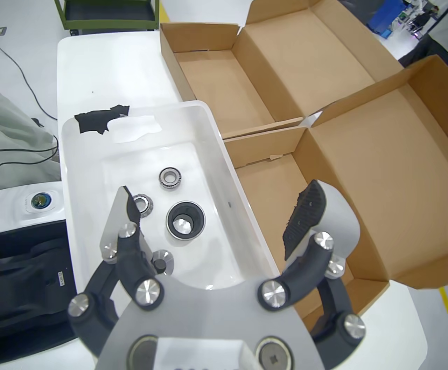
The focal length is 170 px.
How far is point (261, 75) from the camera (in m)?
0.409
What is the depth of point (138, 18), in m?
1.143
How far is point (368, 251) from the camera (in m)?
0.275
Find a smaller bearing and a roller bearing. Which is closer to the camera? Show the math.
Smaller bearing: at (144, 204), depth ≈ 27.0 cm
Roller bearing: at (169, 178), depth ≈ 30.2 cm
Depths: 27.0 < 30.2
Closer: smaller bearing
